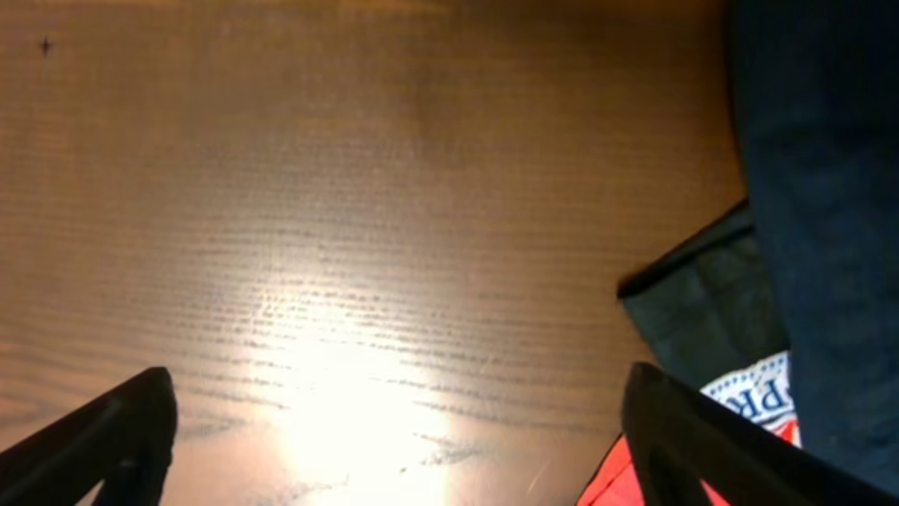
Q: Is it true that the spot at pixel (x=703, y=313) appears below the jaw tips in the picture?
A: no
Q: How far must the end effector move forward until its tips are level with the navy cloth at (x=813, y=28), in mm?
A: 107 millimetres
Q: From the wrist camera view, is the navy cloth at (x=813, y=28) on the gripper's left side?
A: no
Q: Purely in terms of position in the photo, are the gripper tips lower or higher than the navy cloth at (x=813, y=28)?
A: lower
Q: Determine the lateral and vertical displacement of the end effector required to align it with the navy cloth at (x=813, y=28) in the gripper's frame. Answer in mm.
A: 138 millimetres right, 61 millimetres up
